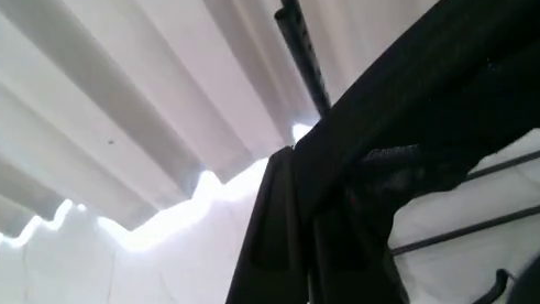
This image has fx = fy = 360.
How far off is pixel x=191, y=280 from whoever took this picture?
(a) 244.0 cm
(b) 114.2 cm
(b)

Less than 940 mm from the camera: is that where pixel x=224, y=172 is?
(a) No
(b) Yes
(a)

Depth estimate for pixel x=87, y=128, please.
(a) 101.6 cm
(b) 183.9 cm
(a)

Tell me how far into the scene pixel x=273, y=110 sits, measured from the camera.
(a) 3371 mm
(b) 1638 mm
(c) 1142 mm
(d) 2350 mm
(c)

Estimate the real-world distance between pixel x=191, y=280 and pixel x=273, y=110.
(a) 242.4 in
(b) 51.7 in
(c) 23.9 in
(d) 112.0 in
(c)

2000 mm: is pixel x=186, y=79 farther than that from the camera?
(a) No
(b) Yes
(a)

